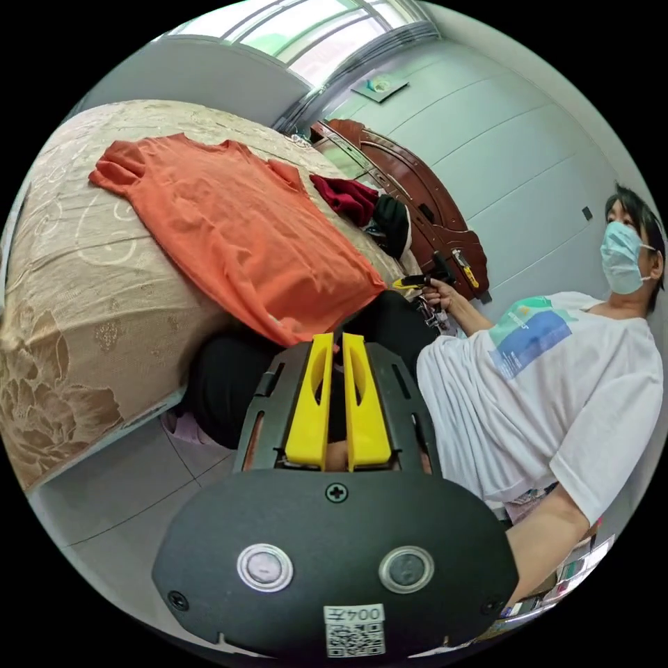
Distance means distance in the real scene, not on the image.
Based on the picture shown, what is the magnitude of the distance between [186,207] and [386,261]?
1.039 meters

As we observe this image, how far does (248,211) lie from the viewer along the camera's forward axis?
0.402 m

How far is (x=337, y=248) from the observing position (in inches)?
25.40

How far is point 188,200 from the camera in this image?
296 millimetres

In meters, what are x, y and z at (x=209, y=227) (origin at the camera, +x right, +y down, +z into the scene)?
(-0.252, -0.220, 0.296)

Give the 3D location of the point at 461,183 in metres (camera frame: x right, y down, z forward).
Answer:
(1.168, -1.471, 1.254)

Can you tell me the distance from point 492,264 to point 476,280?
0.290 m

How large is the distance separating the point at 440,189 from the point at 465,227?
43.6 cm

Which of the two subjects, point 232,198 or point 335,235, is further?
point 335,235

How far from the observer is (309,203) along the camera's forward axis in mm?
719

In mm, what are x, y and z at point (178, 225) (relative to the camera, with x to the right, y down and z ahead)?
(-304, -215, 257)

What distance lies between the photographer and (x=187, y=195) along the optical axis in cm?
29.7

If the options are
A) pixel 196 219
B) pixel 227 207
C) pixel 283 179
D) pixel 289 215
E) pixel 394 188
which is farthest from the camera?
pixel 394 188

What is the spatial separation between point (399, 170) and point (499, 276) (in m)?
1.411

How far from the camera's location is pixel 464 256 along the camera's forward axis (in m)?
1.412

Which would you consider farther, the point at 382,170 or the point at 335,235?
the point at 382,170

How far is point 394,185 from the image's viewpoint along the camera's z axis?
1.422 metres

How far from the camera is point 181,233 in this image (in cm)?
25.5

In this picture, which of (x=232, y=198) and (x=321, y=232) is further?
(x=321, y=232)

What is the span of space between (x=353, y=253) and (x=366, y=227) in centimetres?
58.9

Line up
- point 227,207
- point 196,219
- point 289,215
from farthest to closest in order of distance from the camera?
point 289,215
point 227,207
point 196,219

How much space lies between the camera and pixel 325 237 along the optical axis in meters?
0.628

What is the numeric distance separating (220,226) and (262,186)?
0.376 metres
